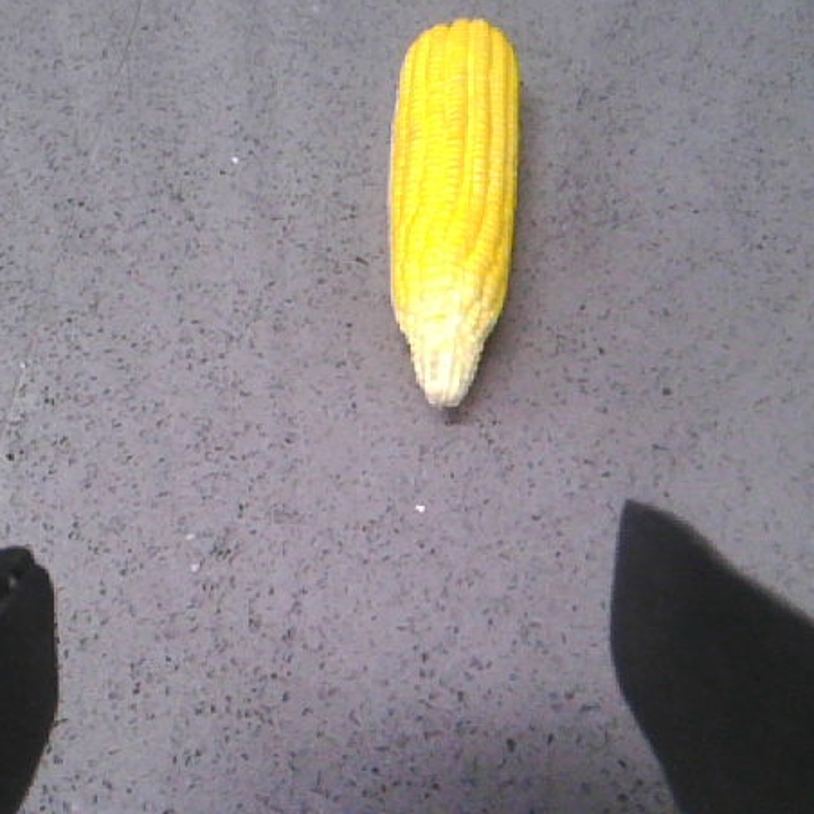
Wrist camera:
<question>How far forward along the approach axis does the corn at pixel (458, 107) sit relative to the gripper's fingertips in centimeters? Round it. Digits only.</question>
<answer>26</answer>
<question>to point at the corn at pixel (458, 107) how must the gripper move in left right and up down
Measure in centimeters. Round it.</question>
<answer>right: 5; up: 4</answer>
